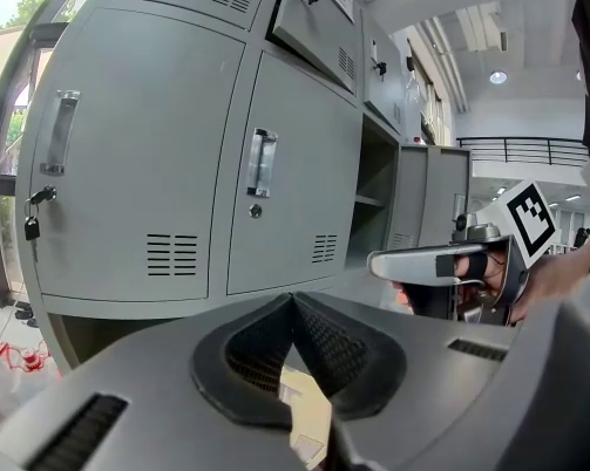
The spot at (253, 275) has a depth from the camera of 29.9 centimetres.
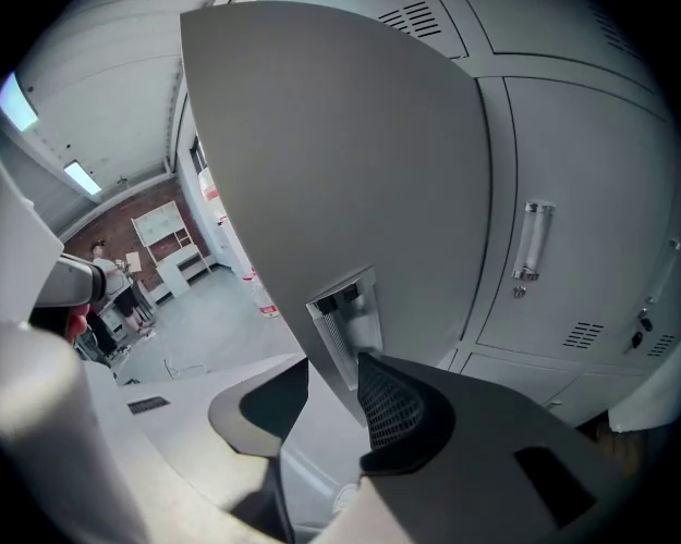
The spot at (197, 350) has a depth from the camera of 116.6 centimetres.
